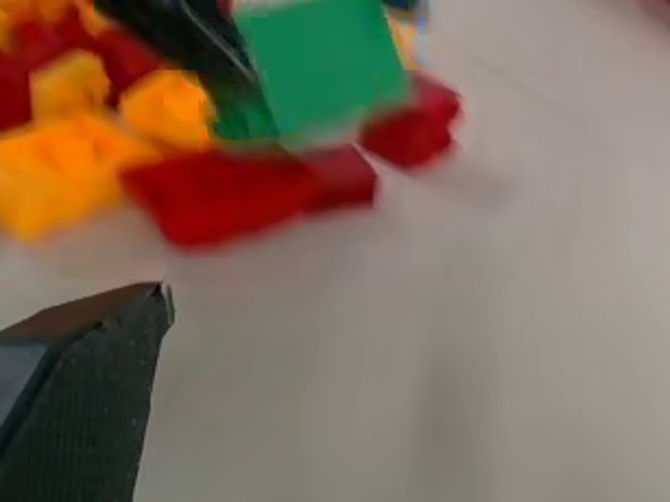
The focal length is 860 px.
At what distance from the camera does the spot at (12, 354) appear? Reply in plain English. Along the camera's viewing axis, the spot at (12, 354) is 77 millimeters out.
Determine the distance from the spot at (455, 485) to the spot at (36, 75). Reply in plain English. As the crow flies, the spot at (455, 485) to the spot at (36, 75) is 225 millimeters.
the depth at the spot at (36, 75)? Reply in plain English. The spot at (36, 75) sits 340 millimeters from the camera.
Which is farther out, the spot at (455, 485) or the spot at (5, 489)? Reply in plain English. For the spot at (455, 485) versus the spot at (5, 489), the deeper object is the spot at (455, 485).
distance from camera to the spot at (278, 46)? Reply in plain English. The estimated depth of the spot at (278, 46) from the camera is 197 millimeters.
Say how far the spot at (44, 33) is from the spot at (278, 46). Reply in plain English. A string stretched from the spot at (44, 33) to the spot at (278, 46) would measure 206 millimeters.
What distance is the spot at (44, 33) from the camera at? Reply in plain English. The camera is separated from the spot at (44, 33) by 368 millimeters.
